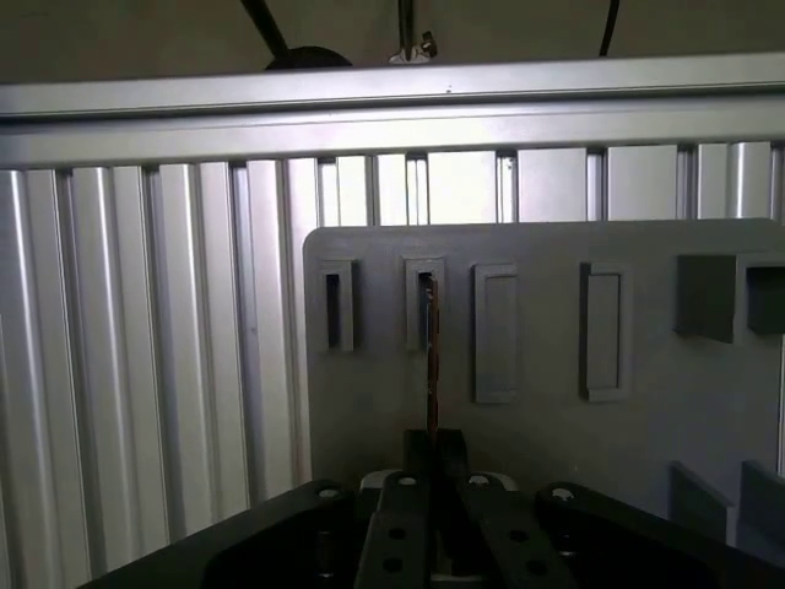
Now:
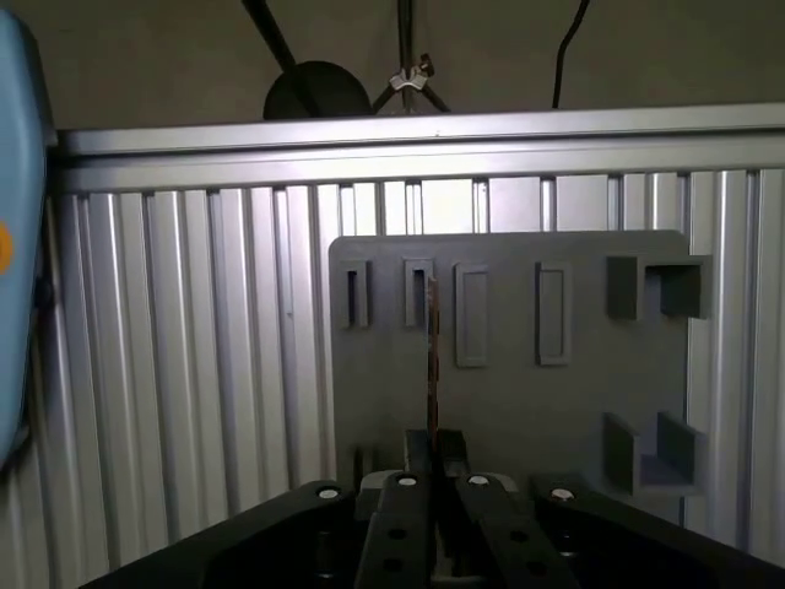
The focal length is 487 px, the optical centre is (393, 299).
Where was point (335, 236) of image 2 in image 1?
[312, 227]
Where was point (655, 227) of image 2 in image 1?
[740, 215]
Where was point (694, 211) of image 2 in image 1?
out of view
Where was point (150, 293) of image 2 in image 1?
[69, 303]
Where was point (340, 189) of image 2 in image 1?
[319, 165]
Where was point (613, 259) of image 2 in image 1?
[687, 259]
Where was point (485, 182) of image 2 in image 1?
[512, 155]
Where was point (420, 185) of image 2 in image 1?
[425, 160]
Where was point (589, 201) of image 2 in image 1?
[651, 181]
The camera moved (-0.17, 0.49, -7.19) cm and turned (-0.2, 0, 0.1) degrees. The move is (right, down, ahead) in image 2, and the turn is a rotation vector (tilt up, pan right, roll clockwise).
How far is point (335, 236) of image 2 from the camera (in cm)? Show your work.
In image 1: (312, 227)
Lens distortion: small
Corrected for the turn = (312, 227) rotated by (0.2, 0, -0.1) degrees = (312, 225)
Parallax in x = 312 - 335 = -23 px
Pixels from centre = 312 - 393 = -81 px
Depth = (focal length × move right - pixels from centre × move ahead) / parallax = (487 × (-0.17) - (-81) × (-7.19)) / (-23) = (-82.79 - 582.39) / (-23) = -665.18 / (-23) = 28.9 cm
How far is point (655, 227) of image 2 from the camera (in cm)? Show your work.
In image 1: (740, 215)
Lens distortion: small
Corrected for the turn = (740, 215) rotated by (0.2, 0, -0.1) degrees = (740, 213)
Parallax in x = 740 - 655 = 85 px
Pixels from centre = 740 - 393 = 347 px
Depth = (focal length × move right - pixels from centre × move ahead) / parallax = (487 × (-0.17) - 347 × (-7.19)) / 85 = (-82.79 - (-2494.93)) / 85 = 2412.14 / 85 = 28.4 cm
